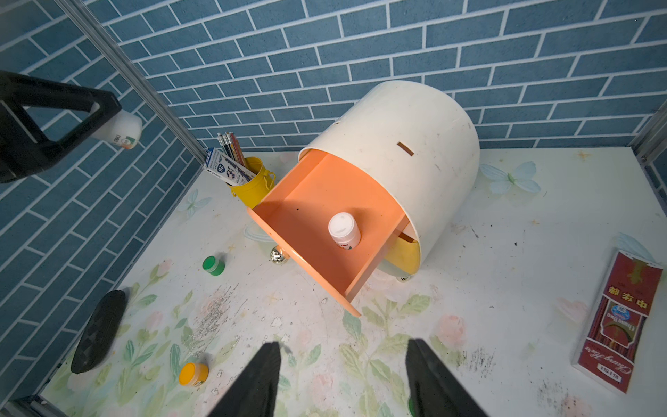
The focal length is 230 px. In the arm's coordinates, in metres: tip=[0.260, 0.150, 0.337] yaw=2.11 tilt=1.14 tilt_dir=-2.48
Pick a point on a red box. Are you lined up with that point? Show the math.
Red box: at (605, 353)
Where the gripper would land, going straight down: (395, 395)
Offset right in the picture ≈ 0.282 m
Offset up in the picture ≈ 0.042 m
Picture right, in the arm's axes = (cos(yaw), sin(yaw)) = (cos(2.11), sin(2.11)) = (-0.513, 0.858)
Picture up, in the arm's axes = (-sin(yaw), cos(yaw)) = (-0.858, -0.513)
Move = offset right × picture right + offset up × picture up = 0.282 × (-0.513, 0.858) + 0.042 × (-0.858, -0.513) = (-0.181, 0.220) m
Target = tip + move = (0.260, 0.150) + (-0.181, 0.220) = (0.079, 0.370) m
Length of the move = √((-0.181)² + 0.220²) = 0.285 m
Lined up (within 0.02 m)? 0.285 ≥ 0.02, so no
